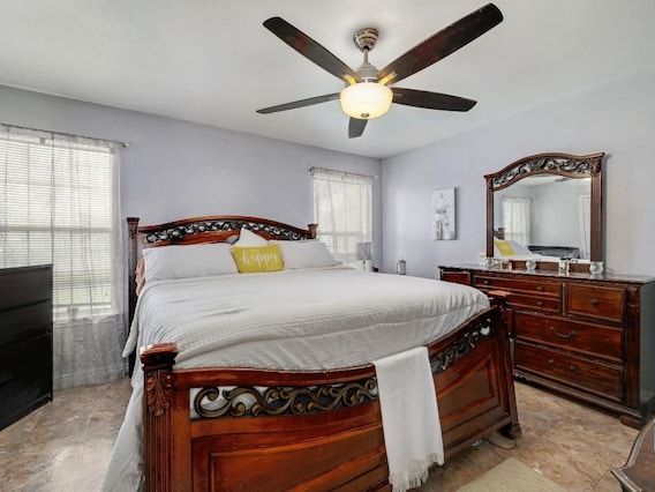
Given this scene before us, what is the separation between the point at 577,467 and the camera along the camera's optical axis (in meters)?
1.79

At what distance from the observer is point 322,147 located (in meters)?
4.24

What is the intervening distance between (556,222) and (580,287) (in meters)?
0.78

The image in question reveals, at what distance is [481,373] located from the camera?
185 centimetres

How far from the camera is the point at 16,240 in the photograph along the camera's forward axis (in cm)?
246

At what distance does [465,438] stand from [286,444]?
1090 mm

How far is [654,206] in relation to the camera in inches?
98.7

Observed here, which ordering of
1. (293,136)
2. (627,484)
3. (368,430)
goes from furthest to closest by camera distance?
(293,136), (368,430), (627,484)

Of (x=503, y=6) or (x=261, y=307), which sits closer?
(x=261, y=307)

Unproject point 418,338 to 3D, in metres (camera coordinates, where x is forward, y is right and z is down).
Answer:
(1.62, 0.46, 0.47)

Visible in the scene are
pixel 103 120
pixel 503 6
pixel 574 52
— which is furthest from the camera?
pixel 103 120

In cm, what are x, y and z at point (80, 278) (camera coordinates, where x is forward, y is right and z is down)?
(270, -221, 29)

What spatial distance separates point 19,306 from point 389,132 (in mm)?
3725

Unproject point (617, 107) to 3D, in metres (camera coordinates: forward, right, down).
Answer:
(2.67, 2.35, -1.12)

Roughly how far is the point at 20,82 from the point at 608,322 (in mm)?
4876

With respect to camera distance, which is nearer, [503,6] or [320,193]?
[503,6]

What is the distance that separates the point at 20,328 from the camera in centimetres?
211

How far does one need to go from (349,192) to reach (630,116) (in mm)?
2839

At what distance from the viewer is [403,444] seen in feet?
4.69

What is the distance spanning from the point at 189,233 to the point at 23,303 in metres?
1.41

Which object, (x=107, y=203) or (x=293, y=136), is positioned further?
(x=293, y=136)

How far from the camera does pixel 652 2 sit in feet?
5.82

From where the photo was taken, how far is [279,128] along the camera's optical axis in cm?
352
